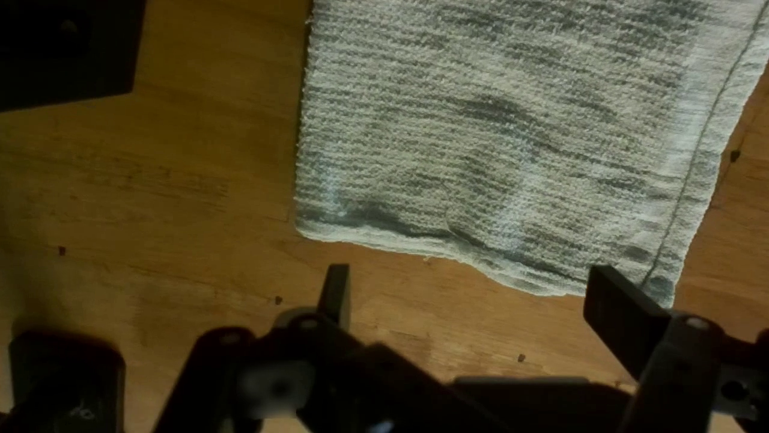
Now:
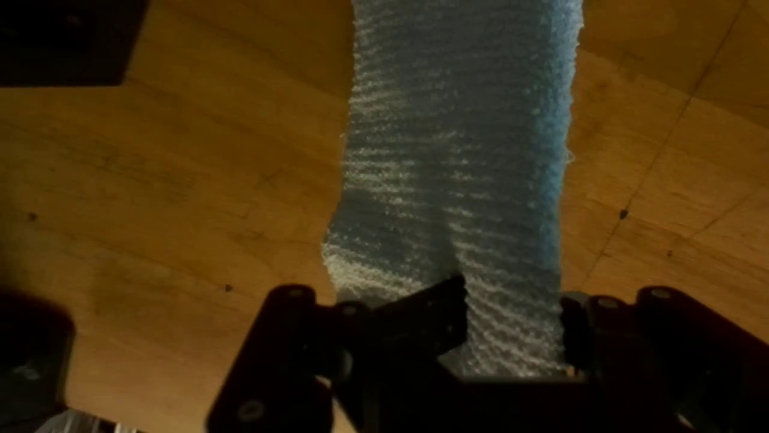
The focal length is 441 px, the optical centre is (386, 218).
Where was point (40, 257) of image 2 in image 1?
[77, 292]
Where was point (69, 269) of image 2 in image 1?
[109, 300]
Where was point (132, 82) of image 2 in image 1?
[142, 86]
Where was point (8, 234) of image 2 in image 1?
[40, 272]
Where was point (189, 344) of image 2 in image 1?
hidden
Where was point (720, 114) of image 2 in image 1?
out of view
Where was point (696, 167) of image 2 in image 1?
out of view
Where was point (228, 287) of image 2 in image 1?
[278, 299]
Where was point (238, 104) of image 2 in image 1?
[261, 94]
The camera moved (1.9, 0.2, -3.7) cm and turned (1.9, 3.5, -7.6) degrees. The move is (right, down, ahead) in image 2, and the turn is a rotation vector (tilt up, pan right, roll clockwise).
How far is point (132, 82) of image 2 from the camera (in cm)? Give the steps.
Match in image 1: (142, 86)
Lens distortion: small
With the camera's turn undone = (142, 86) rotated by (-1.9, -3.5, 7.6) degrees = (128, 64)
Shift in y = 64 - 82 = -18 px
Pixels from centre = 64 - 218 = -154 px
Depth = (focal length × move down - pixels from centre × move ahead) / shift = (441 × 0.2 - (-154) × (-3.7)) / (-18) = (88.2 - 569.8) / (-18) = -481.6 / (-18) = 26.8 cm
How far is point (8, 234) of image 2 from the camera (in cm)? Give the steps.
Match in image 1: (40, 272)
Lens distortion: small
With the camera's turn undone = (40, 272) rotated by (-1.9, -3.5, 7.6) degrees = (-12, 239)
Shift in x = -12 - 8 = -20 px
Pixels from centre = -12 - 386 = -398 px
Depth = (focal length × move right - pixels from centre × move ahead) / shift = (441 × 1.9 - (-398) × (-3.7)) / (-20) = (837.9 - 1472.6) / (-20) = -634.7 / (-20) = 31.7 cm
